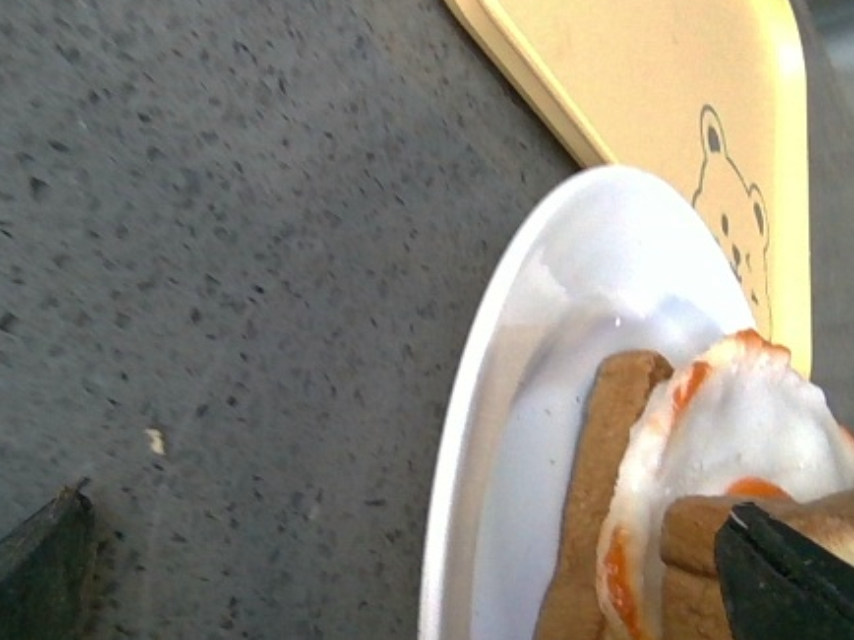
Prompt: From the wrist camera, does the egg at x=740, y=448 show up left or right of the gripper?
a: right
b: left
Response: a

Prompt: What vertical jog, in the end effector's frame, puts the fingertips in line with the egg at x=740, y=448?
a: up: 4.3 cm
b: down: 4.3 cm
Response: b

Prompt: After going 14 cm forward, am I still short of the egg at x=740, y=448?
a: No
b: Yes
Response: a

